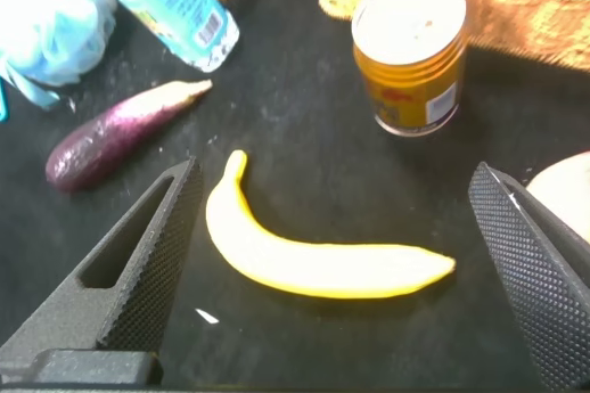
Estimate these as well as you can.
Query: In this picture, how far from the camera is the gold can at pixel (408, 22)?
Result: 19.9 cm
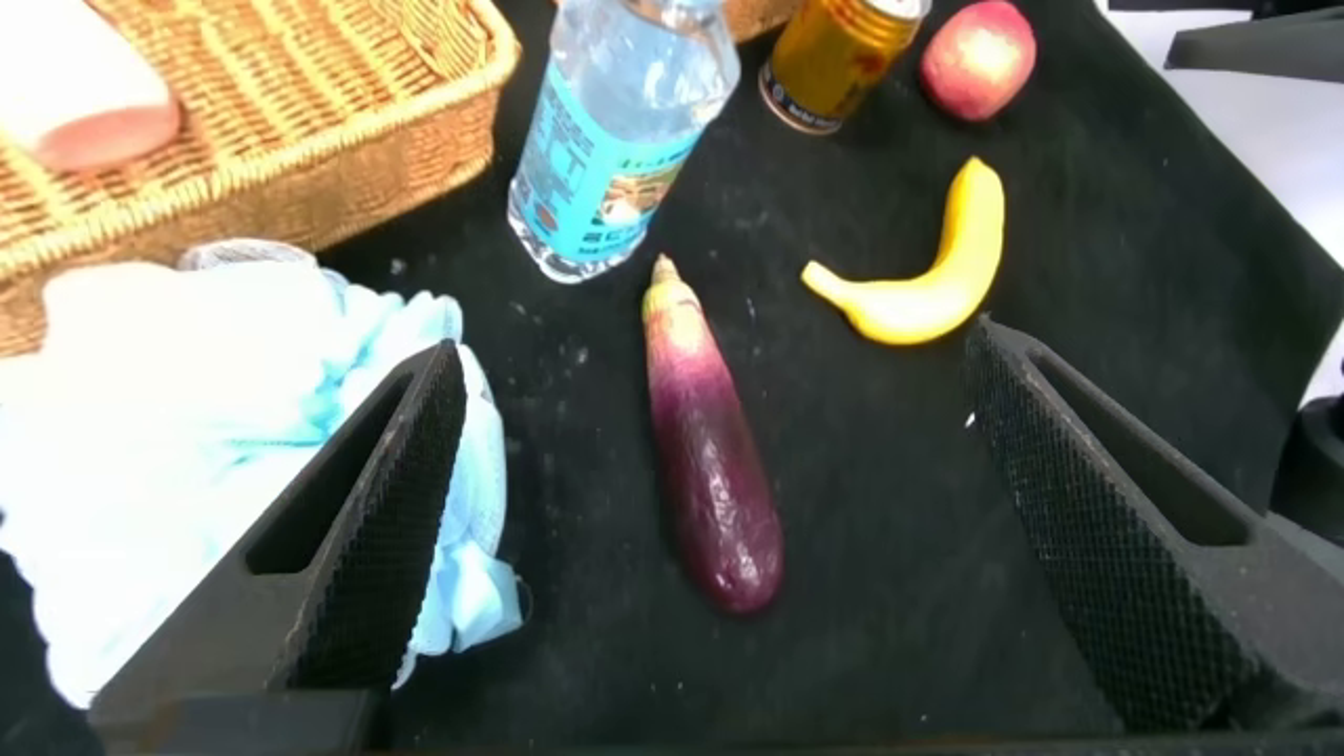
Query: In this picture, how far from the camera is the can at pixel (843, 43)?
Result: 38.0 cm
